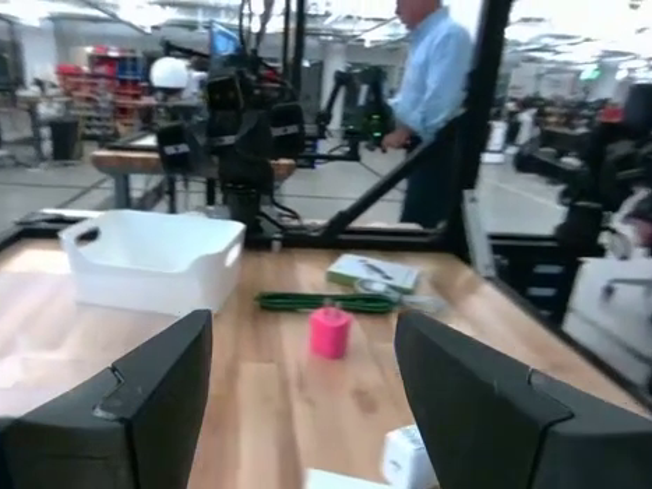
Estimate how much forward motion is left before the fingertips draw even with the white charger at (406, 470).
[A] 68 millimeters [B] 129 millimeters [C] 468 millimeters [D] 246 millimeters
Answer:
B
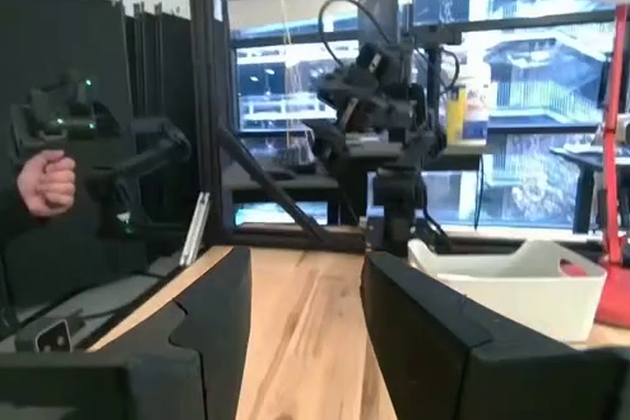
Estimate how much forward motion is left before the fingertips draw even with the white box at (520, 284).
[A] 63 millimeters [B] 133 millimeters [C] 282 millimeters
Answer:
C
